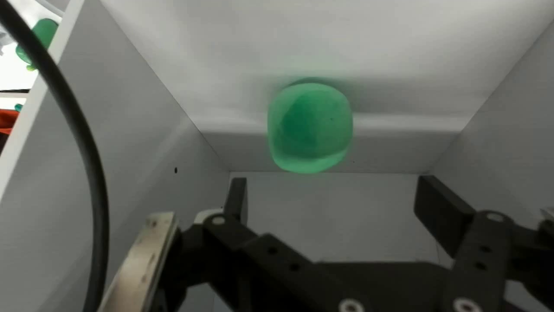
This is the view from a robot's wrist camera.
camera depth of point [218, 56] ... 21.5 cm
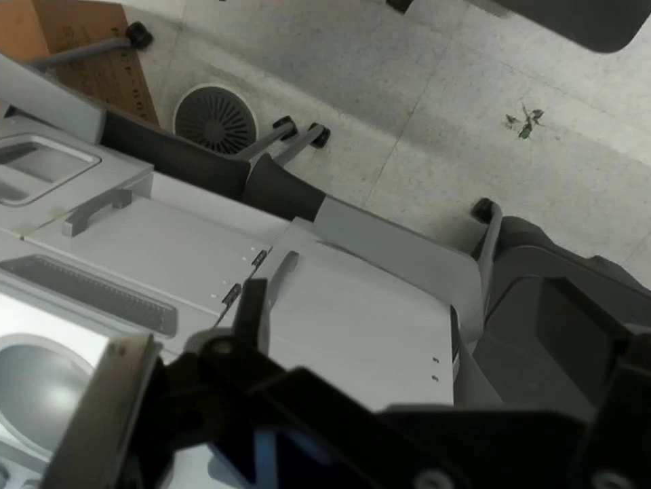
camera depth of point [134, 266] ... 54.0 cm
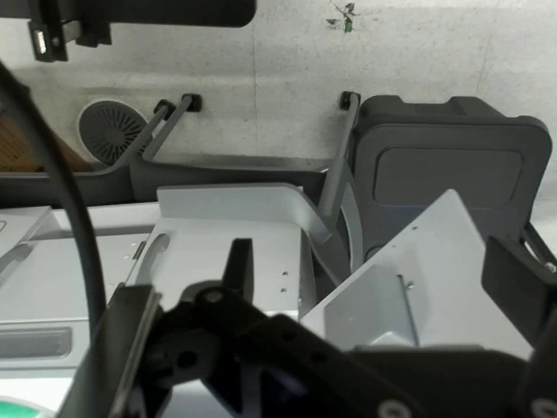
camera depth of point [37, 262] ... 69.4 cm
